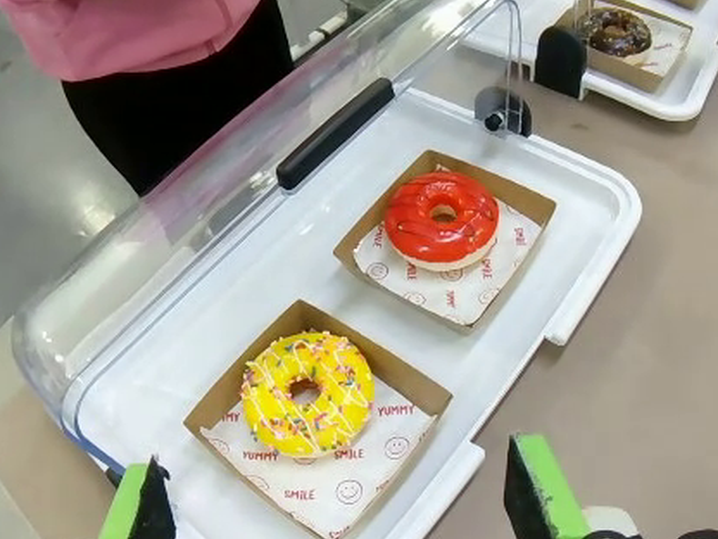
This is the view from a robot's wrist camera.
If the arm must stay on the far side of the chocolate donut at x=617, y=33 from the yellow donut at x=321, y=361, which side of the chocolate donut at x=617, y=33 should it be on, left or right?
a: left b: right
b
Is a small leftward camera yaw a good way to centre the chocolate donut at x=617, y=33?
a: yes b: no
b
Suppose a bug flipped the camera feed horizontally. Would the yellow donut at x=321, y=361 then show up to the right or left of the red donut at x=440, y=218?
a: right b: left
a
